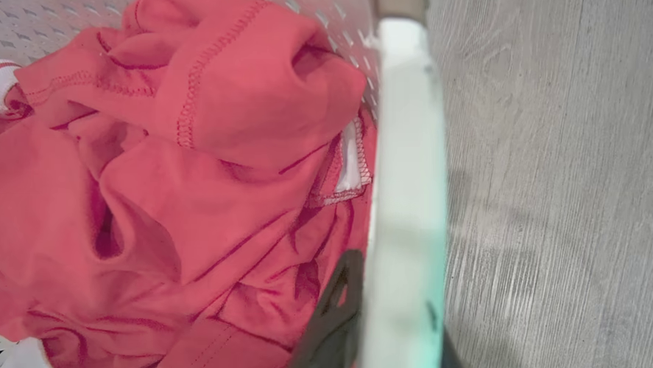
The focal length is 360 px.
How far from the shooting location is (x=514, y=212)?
0.340 meters

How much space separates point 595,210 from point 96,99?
1.303 ft

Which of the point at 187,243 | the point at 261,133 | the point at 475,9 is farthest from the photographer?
the point at 475,9

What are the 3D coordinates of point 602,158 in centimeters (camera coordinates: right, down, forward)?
(27.3, -2.6, 32.8)

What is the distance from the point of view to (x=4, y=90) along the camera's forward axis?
0.203 m

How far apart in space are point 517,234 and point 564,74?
0.554 ft

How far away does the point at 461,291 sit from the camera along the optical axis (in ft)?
1.119

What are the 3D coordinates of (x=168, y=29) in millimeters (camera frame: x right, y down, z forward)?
(-60, -58, 147)

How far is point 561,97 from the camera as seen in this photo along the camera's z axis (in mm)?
341

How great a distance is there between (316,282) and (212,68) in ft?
0.346

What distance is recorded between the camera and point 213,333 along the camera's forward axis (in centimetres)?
16.7

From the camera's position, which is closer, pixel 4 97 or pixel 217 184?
pixel 217 184

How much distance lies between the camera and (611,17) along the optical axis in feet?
1.108

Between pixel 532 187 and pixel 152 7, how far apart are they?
33.9 cm

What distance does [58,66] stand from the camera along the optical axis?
15.5cm

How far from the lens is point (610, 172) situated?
32.5 centimetres

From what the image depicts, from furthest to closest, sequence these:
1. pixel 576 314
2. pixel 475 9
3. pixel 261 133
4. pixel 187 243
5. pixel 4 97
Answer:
pixel 475 9, pixel 576 314, pixel 4 97, pixel 187 243, pixel 261 133

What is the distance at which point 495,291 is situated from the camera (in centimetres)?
33.7

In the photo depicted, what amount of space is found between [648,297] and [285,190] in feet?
1.264

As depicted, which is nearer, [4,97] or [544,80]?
[4,97]

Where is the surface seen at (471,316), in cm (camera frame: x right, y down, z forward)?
(14.2, 13.0, 33.8)

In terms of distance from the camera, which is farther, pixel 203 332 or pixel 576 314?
pixel 576 314

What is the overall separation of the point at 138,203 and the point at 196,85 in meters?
0.062
